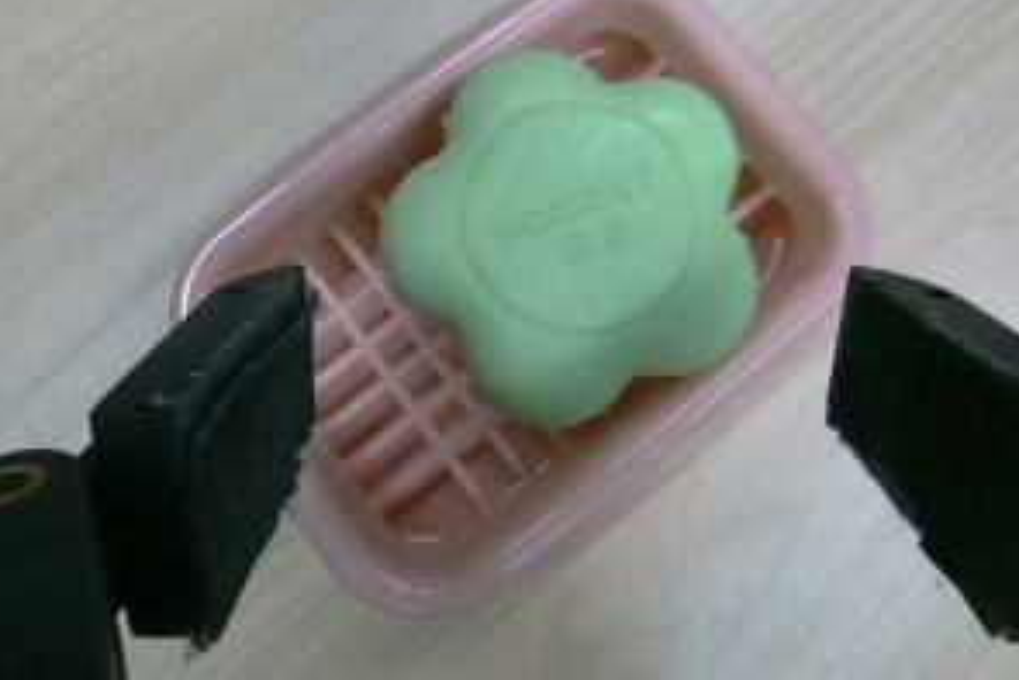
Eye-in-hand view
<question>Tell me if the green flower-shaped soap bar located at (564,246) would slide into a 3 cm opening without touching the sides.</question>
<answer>nope</answer>
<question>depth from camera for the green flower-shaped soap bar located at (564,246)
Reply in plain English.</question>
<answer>In this image, the depth of the green flower-shaped soap bar located at (564,246) is roughly 4.8 in.</answer>
